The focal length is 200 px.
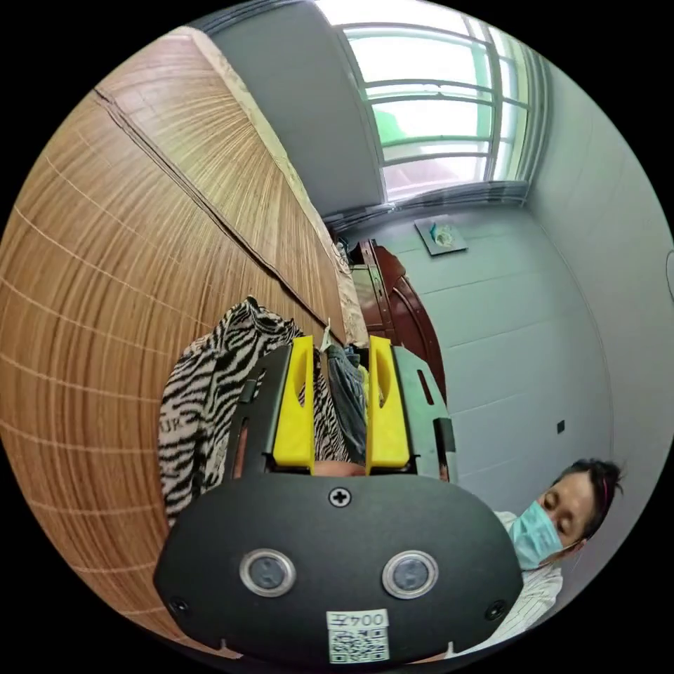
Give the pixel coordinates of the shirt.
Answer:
(207, 400)

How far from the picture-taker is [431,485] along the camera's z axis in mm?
47
